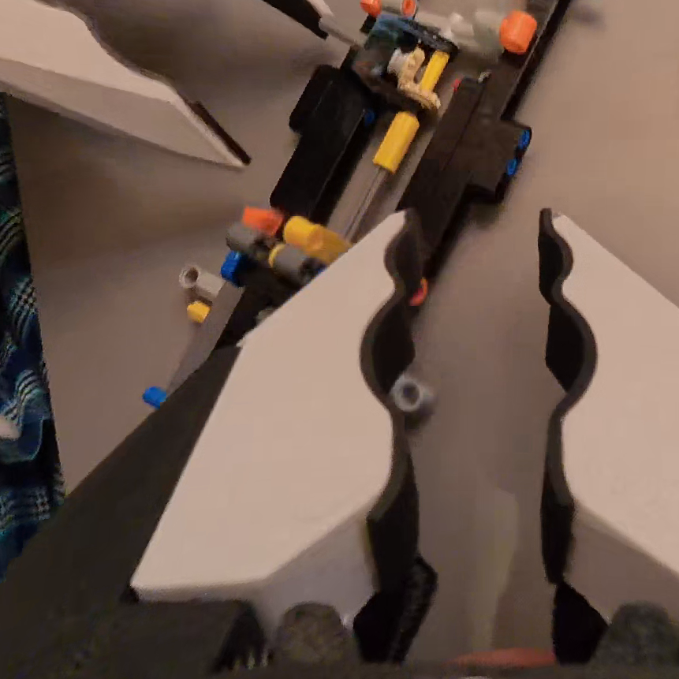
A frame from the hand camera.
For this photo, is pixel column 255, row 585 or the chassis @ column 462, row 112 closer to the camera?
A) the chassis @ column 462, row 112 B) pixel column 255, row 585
B

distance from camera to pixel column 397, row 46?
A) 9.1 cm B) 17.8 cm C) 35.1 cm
B

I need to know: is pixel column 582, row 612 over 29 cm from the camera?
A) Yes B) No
B

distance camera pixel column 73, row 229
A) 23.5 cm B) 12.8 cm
A

